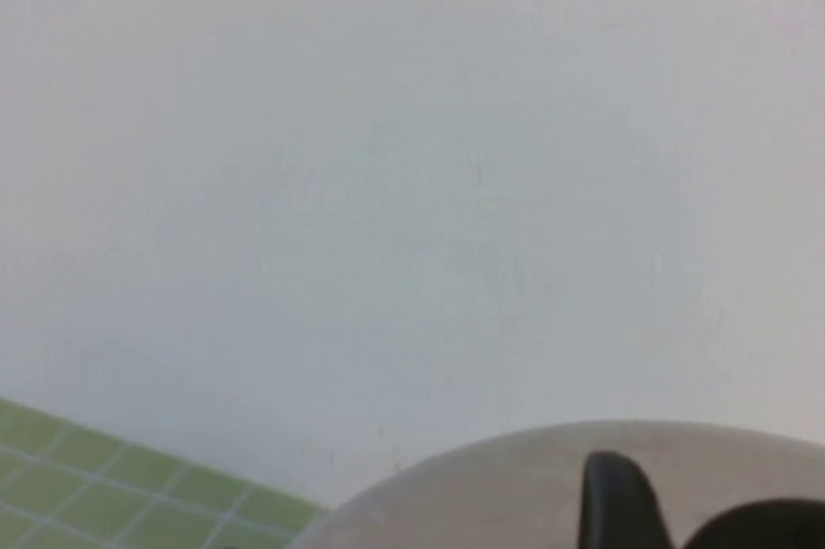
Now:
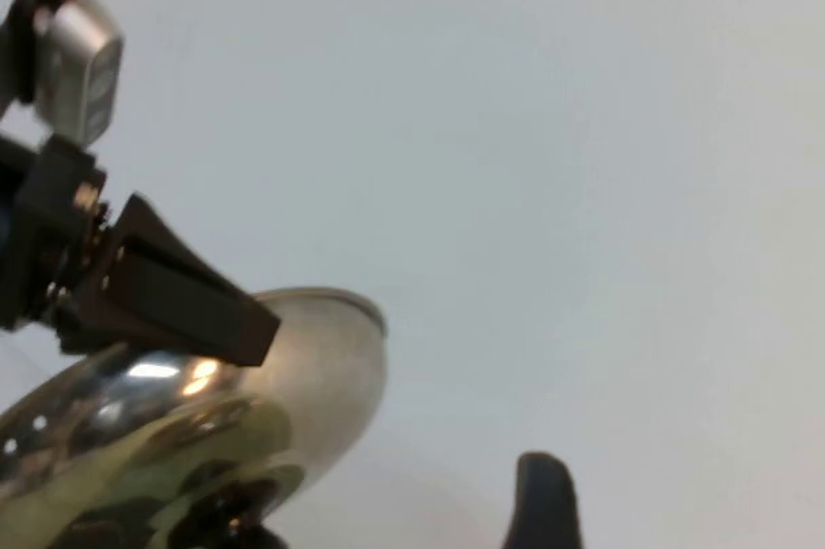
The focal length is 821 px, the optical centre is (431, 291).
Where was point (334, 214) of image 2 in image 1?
out of view
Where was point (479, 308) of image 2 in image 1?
out of view
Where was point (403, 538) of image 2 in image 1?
[149, 299]
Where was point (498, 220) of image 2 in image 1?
out of view
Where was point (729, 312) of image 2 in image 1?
out of view
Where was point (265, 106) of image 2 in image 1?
out of view
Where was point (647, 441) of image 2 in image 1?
[406, 27]
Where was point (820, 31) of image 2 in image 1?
out of view
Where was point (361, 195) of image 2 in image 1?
out of view
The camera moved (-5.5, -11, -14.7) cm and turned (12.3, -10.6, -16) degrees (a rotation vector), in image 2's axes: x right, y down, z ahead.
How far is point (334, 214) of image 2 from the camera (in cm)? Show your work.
Match in image 1: out of view, so can't triangulate
Depth by eye ≈ 58.8 cm
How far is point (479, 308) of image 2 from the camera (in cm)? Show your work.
Match in image 1: out of view, so can't triangulate
Depth by eye ≈ 52.8 cm
